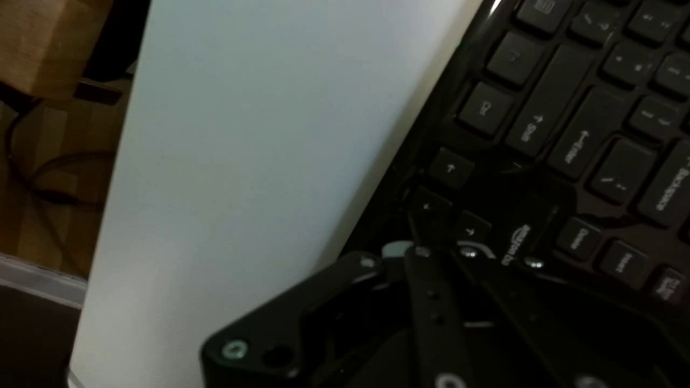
How far should the jaws open to grab the arrow key near (450,168)? (in inches) Answer in JSON. -> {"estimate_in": 0.7}
To pick up the Shift near (549,102), how wide is it across? (in inches) Answer in JSON. -> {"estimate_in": 0.6}
Along whichever side is longest, how long is the Shift near (549,102)? (in inches) Answer in JSON. -> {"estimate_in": 1.8}
From where this photo was taken, how far away is the Shift near (549,102)? (in inches) Answer in JSON. -> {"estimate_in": 6.4}
